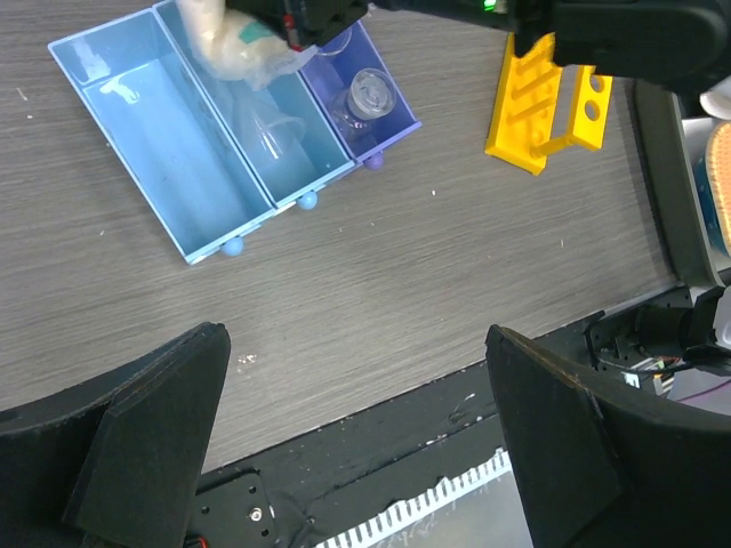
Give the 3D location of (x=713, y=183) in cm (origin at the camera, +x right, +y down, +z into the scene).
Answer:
(42.5, -11.4, 54.3)

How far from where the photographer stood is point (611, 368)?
55.2 centimetres

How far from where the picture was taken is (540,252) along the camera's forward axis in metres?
0.532

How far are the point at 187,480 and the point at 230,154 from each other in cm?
28.8

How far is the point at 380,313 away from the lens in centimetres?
44.9

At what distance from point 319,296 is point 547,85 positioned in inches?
14.52

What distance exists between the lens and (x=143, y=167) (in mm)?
368

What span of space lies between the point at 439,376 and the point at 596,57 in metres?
0.354

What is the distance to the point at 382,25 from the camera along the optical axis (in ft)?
1.521

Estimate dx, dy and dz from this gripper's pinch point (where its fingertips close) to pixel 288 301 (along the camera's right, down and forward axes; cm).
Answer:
(-6.9, 0.5, 26.5)

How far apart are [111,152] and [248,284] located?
15.5cm

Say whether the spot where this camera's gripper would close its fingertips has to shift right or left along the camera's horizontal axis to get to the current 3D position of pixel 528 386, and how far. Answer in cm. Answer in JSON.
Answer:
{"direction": "right", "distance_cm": 4.4}

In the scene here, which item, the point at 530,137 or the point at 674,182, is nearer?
the point at 530,137

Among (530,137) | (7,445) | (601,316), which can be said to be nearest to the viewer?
(7,445)

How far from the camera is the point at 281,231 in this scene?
1.359 feet

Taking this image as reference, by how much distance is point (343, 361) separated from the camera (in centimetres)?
43.2

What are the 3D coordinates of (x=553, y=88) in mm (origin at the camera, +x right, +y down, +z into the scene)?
(218, -220, 520)

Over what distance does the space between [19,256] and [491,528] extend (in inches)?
20.37

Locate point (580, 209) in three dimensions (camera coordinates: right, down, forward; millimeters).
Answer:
(269, -84, 559)

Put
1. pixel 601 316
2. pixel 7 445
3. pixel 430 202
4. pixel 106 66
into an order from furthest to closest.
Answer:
pixel 601 316 > pixel 430 202 > pixel 106 66 > pixel 7 445

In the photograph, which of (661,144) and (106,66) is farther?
(661,144)

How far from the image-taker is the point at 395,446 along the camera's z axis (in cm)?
44.8

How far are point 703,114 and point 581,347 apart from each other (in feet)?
1.269

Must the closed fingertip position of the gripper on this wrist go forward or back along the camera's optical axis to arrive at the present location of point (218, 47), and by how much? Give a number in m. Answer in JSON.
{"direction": "forward", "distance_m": 0.129}

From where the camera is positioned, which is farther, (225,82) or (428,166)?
(428,166)

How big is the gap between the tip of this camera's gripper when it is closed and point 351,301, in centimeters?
28.9

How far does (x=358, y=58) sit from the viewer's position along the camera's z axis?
39.8cm
